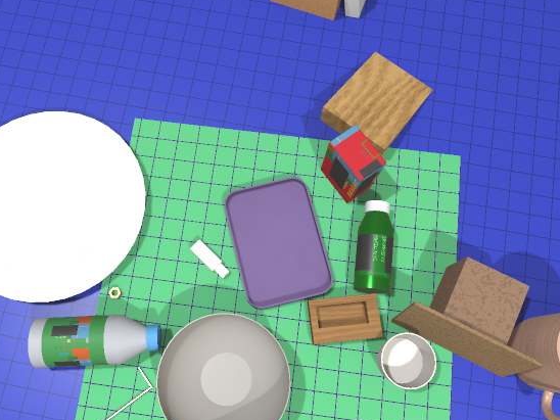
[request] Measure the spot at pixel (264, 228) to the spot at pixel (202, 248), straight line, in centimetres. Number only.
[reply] 8.2
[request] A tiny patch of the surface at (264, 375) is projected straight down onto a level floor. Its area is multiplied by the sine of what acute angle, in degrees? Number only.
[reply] 52
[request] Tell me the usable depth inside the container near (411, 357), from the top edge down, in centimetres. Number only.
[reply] 3.6
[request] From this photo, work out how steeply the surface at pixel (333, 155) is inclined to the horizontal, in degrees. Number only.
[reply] 89
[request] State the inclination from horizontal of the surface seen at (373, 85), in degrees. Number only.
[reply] 16
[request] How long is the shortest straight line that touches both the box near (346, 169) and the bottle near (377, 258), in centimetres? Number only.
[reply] 1.5
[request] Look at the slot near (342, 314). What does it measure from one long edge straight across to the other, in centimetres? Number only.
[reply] 2.6
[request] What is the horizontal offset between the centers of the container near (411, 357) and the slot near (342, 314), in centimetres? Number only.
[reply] 8.8
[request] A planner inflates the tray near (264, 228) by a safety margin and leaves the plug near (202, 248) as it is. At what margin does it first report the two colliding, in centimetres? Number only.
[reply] 1.3
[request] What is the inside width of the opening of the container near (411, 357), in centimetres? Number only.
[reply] 5.9
